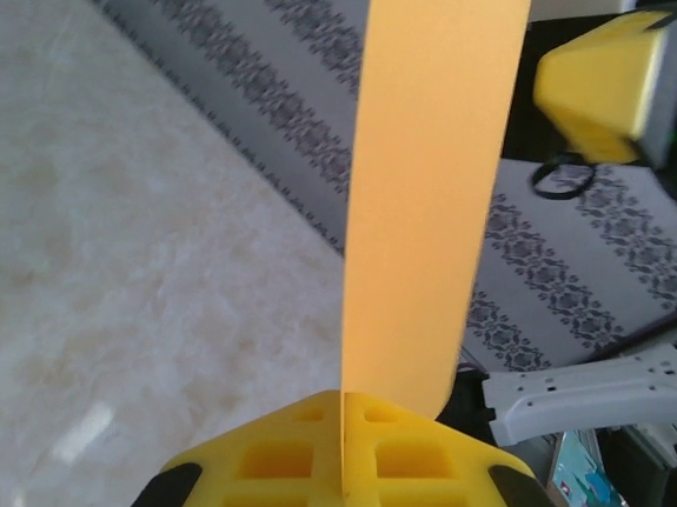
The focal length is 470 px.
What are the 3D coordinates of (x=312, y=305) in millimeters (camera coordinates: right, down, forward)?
(-34, 69, 624)

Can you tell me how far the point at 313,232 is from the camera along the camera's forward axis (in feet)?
2.390

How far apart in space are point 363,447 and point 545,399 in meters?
0.439

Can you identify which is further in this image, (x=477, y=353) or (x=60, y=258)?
(x=477, y=353)

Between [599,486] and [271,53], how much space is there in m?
0.928

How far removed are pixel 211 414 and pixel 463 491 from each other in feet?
1.369

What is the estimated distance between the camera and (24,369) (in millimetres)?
348

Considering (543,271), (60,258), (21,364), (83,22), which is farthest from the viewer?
(543,271)

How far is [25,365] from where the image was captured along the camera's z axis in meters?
0.350

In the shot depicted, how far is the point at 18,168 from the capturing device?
1.429 ft

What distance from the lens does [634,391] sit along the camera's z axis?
422 mm

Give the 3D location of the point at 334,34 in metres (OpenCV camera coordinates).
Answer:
(-0.005, -0.316, 0.661)

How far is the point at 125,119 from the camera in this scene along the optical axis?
1.888ft

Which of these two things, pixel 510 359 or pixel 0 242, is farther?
pixel 510 359

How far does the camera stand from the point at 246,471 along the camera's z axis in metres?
0.069

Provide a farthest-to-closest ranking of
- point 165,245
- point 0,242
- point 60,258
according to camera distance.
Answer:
1. point 165,245
2. point 60,258
3. point 0,242

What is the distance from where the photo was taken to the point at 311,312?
0.614 metres

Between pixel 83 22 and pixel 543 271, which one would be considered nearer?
pixel 83 22

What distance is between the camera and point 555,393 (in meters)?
0.445

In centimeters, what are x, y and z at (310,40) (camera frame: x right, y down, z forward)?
(-4.1, -31.3, 67.4)

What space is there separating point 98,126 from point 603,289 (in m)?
0.748

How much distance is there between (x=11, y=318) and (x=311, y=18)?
53.7 cm

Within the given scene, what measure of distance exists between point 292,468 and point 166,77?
28.71 inches
